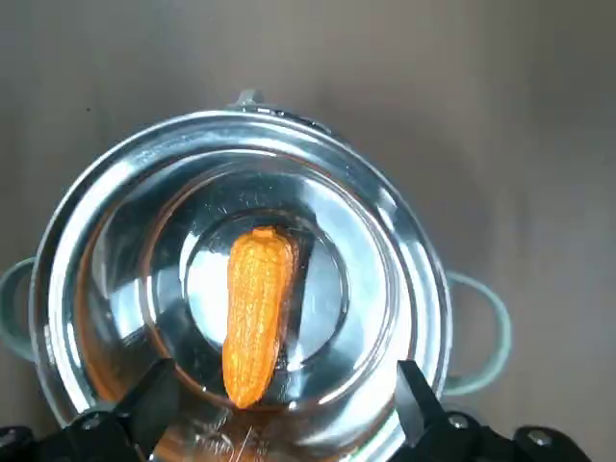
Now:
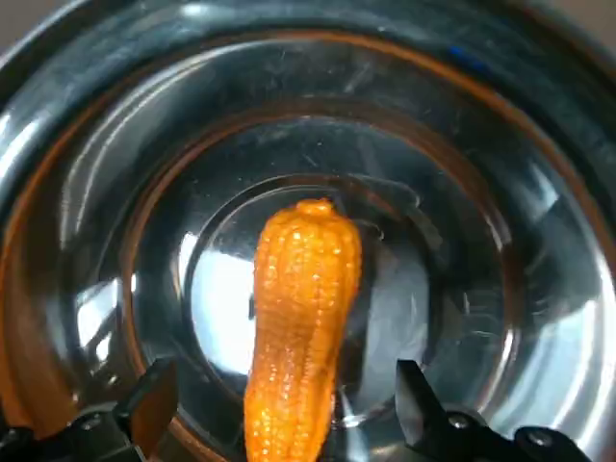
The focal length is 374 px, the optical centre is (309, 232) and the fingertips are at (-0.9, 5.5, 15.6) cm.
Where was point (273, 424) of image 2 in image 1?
[239, 362]
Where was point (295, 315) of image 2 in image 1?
[250, 297]
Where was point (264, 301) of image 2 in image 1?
[232, 289]
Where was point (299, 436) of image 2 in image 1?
[255, 369]
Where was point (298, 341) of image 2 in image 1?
[253, 312]
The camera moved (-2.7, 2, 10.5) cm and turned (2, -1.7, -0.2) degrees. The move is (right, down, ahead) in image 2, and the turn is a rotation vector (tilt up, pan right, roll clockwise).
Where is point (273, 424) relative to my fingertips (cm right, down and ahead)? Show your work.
Match in image 1: (239, 362)
Lens distortion: small
With the camera's turn undone = (239, 362) rotated by (-2, 1.7, 0.2) degrees = (249, 376)
Disparity in y = 376 − 424 = -48 px
Pixels from centre = 376 − 232 = 144 px
Depth = (focal length × move down − pixels from centre × move ahead) / disparity = (374 × 2 − 144 × 10.5) / (-48) = (748 − 1512) / (-48) = -764 / (-48) = 15.9 cm
Right of the camera = (x − centre x) × depth / focal length = (273 − 309) × 15.9 / 374 = -1.5 cm
Down from the camera = (y − centre y) × depth / focal length = (424 − 232) × 15.9 / 374 = 8.2 cm
From the fingertips = (right, down, depth) − fingertips = (-1.5, 8.2, 15.9) − (-0.9, 5.5, 15.6) = (-0.6, 2.7, 0.3) cm
If I closed now, would that point be between the fingertips? no
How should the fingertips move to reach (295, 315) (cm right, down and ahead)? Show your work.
Match in image 1: (250, 297)
Lens distortion: small
With the camera's turn undone = (250, 297) rotated by (-2, 1.7, 0.2) degrees = (261, 310)
Disparity in x = 261 − 295 = -34 px
Pixels from centre = 261 − 309 = -48 px
Depth = (focal length × move right − pixels from centre × move ahead) / disparity = (374 × (-2.7) − (-48) × 10.5) / (-34) = (-1009.8 − (-504)) / (-34) = -505.8 / (-34) = 14.9 cm
Right of the camera = (x − centre x) × depth / focal length = (295 − 309) × 14.9 / 374 = -0.6 cm
Down from the camera = (y − centre y) × depth / focal length = (315 − 232) × 14.9 / 374 = 3.3 cm
From the fingertips = (right, down, depth) − fingertips = (-0.6, 3.3, 14.9) − (-0.9, 5.5, 15.6) = (0.3, -2.2, -0.7) cm
If I closed now, would that point be between the fingertips? no
